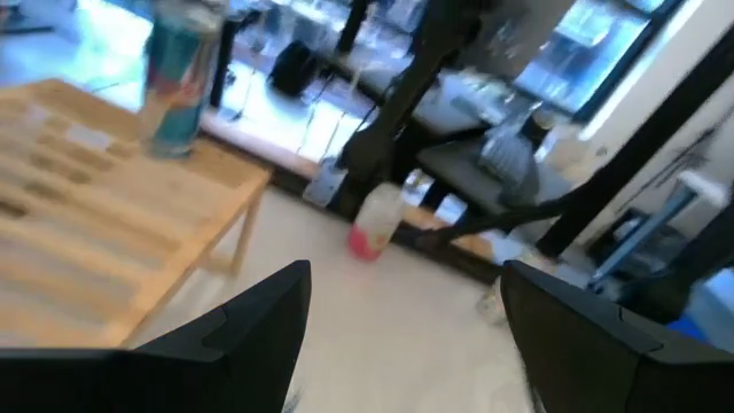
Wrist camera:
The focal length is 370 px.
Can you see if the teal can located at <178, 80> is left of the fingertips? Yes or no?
yes
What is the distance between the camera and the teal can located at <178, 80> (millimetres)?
316
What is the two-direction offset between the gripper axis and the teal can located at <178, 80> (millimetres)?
176 left, 52 up
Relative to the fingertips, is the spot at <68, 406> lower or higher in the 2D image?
lower
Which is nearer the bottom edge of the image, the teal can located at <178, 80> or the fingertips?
the fingertips
